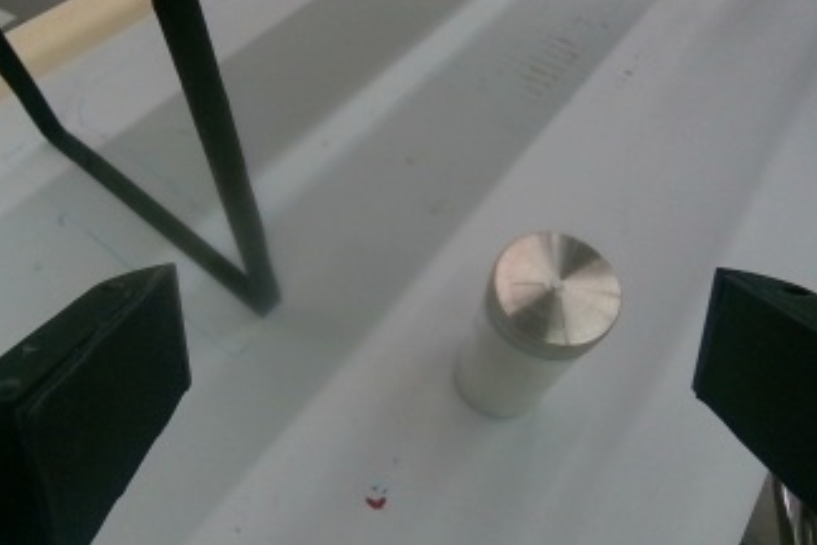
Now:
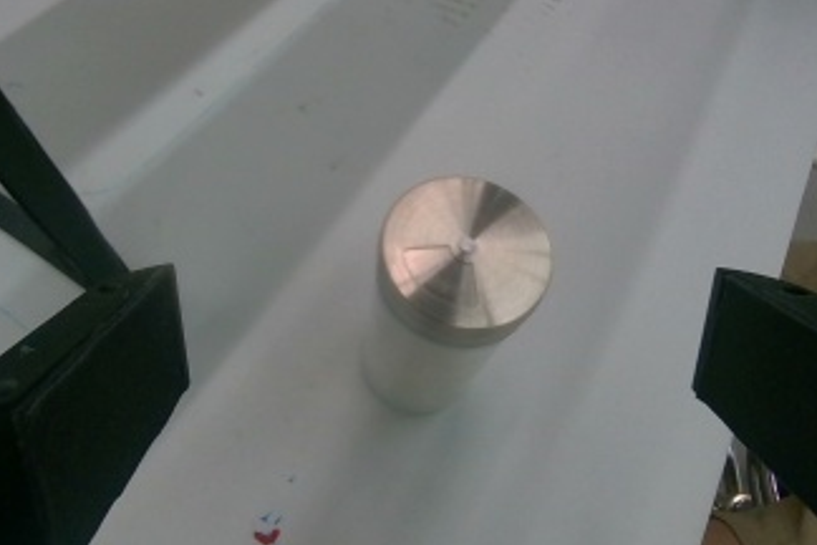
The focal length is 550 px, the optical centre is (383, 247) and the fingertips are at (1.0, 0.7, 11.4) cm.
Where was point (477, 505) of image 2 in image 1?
[545, 497]
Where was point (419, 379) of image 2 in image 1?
[504, 382]
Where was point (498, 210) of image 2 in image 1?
[582, 261]
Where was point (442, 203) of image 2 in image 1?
[541, 252]
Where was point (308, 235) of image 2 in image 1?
[414, 265]
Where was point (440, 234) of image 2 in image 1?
[538, 275]
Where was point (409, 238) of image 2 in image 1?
[514, 275]
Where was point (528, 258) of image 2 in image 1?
[602, 297]
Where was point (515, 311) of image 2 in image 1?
[591, 335]
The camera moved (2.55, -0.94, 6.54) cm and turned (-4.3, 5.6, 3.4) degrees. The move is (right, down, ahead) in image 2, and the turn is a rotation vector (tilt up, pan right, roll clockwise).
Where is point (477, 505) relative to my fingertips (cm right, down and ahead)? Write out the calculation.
Same point in image 1: (545, 497)
Lens distortion: small
Without the rotation = (545, 497) rotated by (4.3, -5.6, -3.4) degrees = (497, 436)
Disparity in y = 436 - 505 = -69 px
Pixels from centre = 436 - 247 = 189 px
Depth = (focal length * move down - pixels from centre * move ahead) / disparity = (550 * (-0.94) - 189 * 6.54) / (-69) = (-517 - 1236.06) / (-69) = -1753.06 / (-69) = 25.4 cm
Right of the camera = (x - centre x) * depth / focal length = (477 - 383) * 25.4 / 550 = 4.3 cm
Down from the camera = (y - centre y) * depth / focal length = (505 - 247) * 25.4 / 550 = 11.9 cm
Offset = (right, down, depth) - fingertips = (4.3, 11.9, 25.4) - (1.0, 0.7, 11.4) = (3.3, 11.2, 14.0) cm
If I closed now, would that point be between the fingertips? no
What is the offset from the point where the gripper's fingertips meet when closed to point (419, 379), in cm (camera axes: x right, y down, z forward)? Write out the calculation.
Same point in image 1: (504, 382)
Lens distortion: small
Without the rotation = (504, 382) rotated by (4.3, -5.6, -3.4) degrees = (454, 331)
Disparity in y = 331 - 379 = -48 px
Pixels from centre = 331 - 247 = 84 px
Depth = (focal length * move down - pixels from centre * move ahead) / disparity = (550 * (-0.94) - 84 * 6.54) / (-48) = (-517 - 549.36) / (-48) = -1066.36 / (-48) = 22.2 cm
Right of the camera = (x - centre x) * depth / focal length = (419 - 383) * 22.2 / 550 = 1.5 cm
Down from the camera = (y - centre y) * depth / focal length = (379 - 247) * 22.2 / 550 = 5.3 cm
Offset = (right, down, depth) - fingertips = (1.5, 5.3, 22.2) - (1.0, 0.7, 11.4) = (0.5, 4.6, 10.8) cm
If I closed now, would that point be between the fingertips? no
